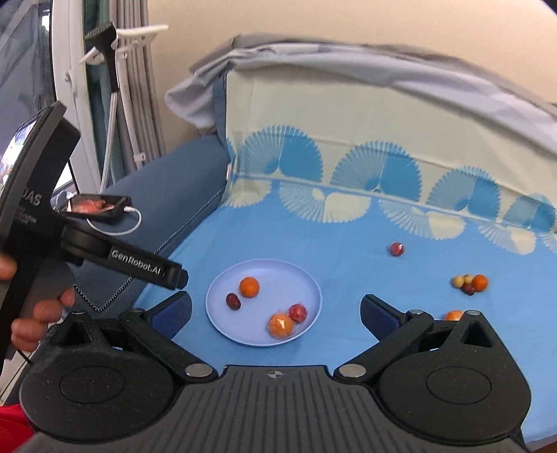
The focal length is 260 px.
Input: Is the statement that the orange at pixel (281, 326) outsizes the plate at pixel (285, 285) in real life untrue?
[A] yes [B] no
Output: A
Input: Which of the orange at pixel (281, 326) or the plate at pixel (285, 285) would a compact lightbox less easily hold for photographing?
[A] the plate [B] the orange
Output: A
